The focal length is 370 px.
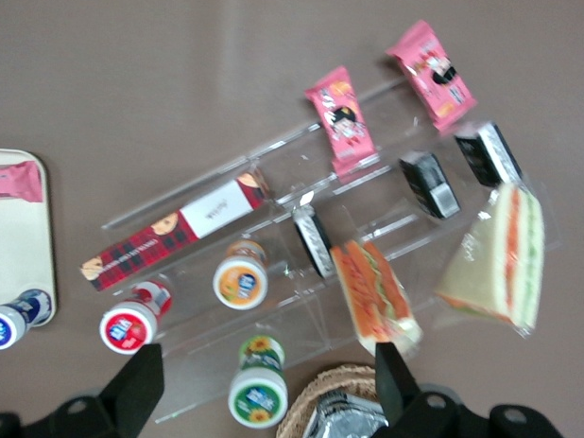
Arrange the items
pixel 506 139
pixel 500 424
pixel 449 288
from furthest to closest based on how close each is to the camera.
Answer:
pixel 506 139 > pixel 449 288 > pixel 500 424

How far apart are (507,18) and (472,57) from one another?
6.7cm

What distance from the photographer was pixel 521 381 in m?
0.601

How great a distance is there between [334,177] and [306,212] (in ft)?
0.460

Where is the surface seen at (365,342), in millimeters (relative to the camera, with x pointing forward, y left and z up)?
(308, -62, -105)

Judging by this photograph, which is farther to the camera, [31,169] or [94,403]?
[31,169]

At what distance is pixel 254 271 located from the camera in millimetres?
380

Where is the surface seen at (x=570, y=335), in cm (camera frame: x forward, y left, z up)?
(58.5, -45.5, -19.0)

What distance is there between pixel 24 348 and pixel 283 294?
0.421 meters

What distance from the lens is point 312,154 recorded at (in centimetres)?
52.1

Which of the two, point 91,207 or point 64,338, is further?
point 64,338

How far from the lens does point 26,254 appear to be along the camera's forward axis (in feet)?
1.776

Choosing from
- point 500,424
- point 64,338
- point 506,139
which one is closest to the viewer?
point 500,424

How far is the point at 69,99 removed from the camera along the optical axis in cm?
50.2

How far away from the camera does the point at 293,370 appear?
1.932ft

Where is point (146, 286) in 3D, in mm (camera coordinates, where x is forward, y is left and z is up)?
(446, 178, -82)

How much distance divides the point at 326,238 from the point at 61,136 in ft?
1.316

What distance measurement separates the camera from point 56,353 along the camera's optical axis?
0.576 m

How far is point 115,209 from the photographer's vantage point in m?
0.532

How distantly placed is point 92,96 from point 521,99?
1.973 feet

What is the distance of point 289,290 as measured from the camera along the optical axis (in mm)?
551

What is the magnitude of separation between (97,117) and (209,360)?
0.399m

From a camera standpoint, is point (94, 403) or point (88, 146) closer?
point (94, 403)
